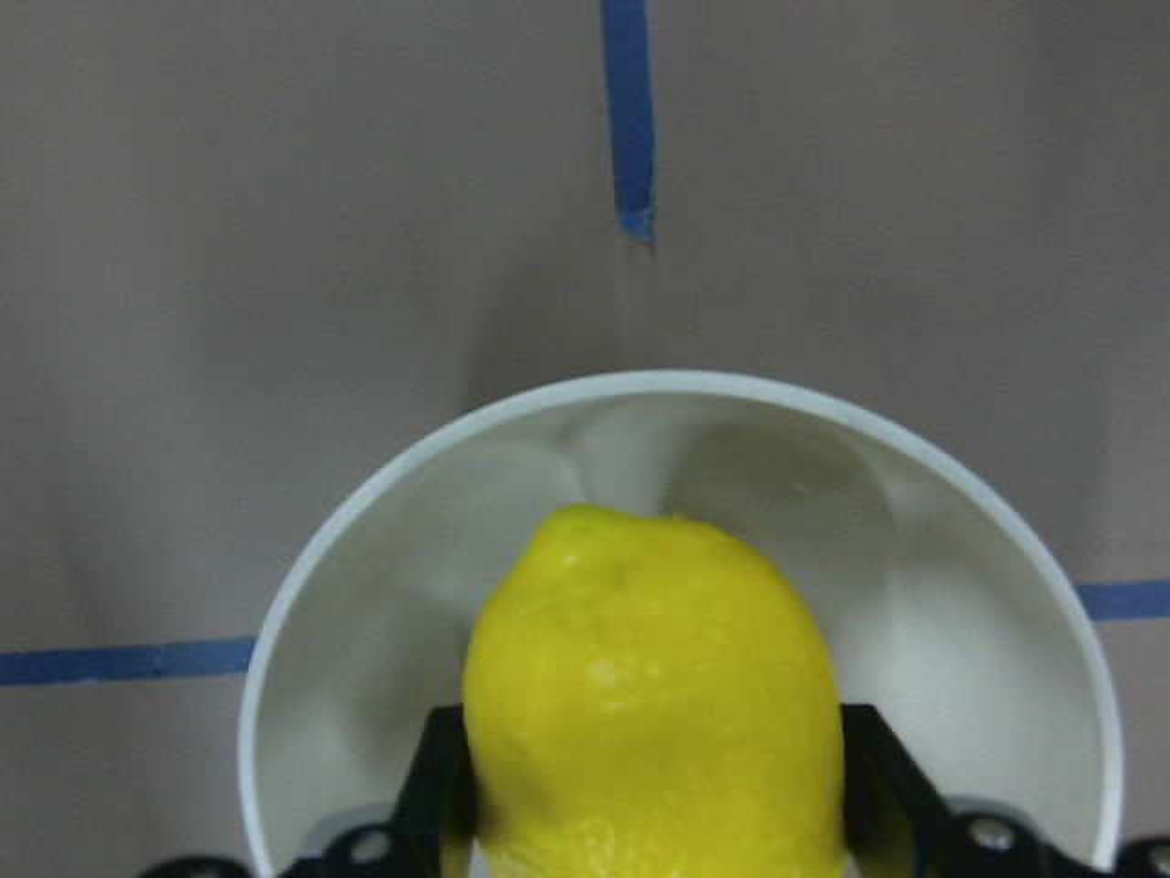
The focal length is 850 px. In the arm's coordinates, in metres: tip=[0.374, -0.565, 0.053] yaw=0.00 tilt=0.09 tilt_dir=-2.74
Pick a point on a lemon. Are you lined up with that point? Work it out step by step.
Lemon: at (651, 714)
Going straight down, the gripper lands at: (651, 745)
Error right in the image ≈ 0.001 m
Error up in the image ≈ 0.017 m
Image right, in the arm's axes = (cos(yaw), sin(yaw)) = (cos(0.00), sin(0.00)) = (1.000, 0.000)
Image up, in the arm's axes = (-sin(yaw), cos(yaw)) = (0.000, 1.000)
Move = error right * image right + error up * image up = 0.001 * (1.000, 0.000) + 0.017 * (0.000, 1.000) = (0.001, 0.017) m
Goal = tip + move = (0.374, -0.565) + (0.001, 0.017) = (0.375, -0.548) m
Distance to move = sqrt(0.001^2 + 0.017^2) = 0.017 m
Lined up (within 0.02 m)? 0.017 < 0.02, so yes
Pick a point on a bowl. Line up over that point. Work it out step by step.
Bowl: at (953, 621)
Going straight down, the gripper lands at: (651, 745)
Error right in the image ≈ 0.061 m
Error up in the image ≈ 0.017 m
Image right, in the arm's axes = (cos(yaw), sin(yaw)) = (cos(0.00), sin(0.00)) = (1.000, 0.000)
Image up, in the arm's axes = (-sin(yaw), cos(yaw)) = (0.000, 1.000)
Move = error right * image right + error up * image up = 0.061 * (1.000, 0.000) + 0.017 * (0.000, 1.000) = (0.061, 0.017) m
Goal = tip + move = (0.374, -0.565) + (0.061, 0.017) = (0.435, -0.548) m
Distance to move = sqrt(0.061^2 + 0.017^2) = 0.063 m
Lined up before the move (within 0.02 m)? 0.063 >= 0.02, so no
